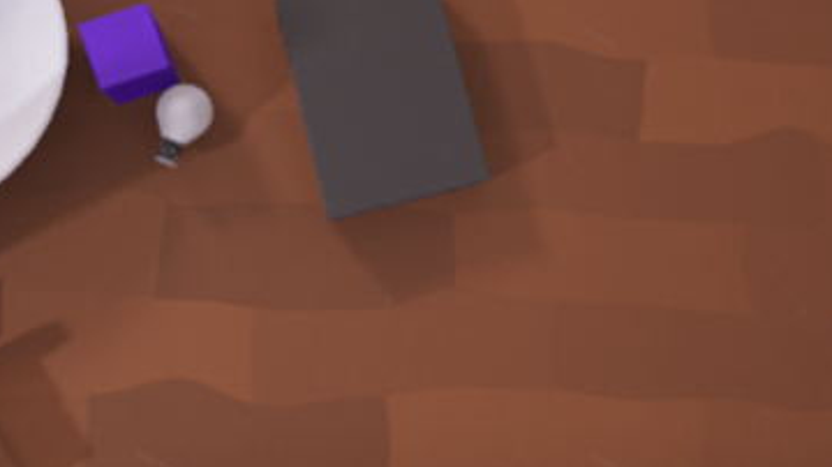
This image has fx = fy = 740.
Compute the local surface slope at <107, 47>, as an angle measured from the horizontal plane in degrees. 0
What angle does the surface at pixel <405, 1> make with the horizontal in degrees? 0
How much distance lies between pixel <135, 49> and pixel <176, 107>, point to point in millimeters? 39
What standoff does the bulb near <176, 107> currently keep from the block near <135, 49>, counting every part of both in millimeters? 6
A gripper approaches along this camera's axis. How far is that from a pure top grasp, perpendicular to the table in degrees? 9
